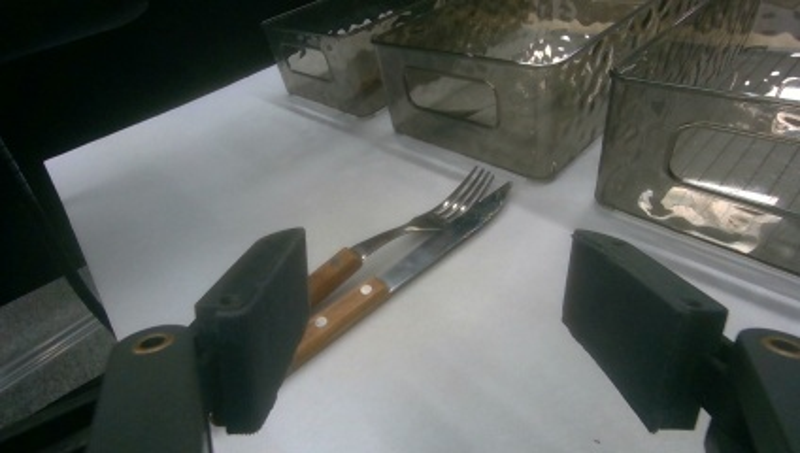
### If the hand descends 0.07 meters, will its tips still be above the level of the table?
yes

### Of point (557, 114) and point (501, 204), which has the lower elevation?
point (501, 204)

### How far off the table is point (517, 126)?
0.039 meters

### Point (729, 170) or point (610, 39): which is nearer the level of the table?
point (729, 170)

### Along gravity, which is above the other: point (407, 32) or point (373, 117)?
point (407, 32)

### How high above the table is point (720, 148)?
0.054 meters

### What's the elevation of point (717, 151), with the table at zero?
0.053 meters

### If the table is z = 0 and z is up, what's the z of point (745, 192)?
0.037 meters

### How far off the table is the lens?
0.164 meters

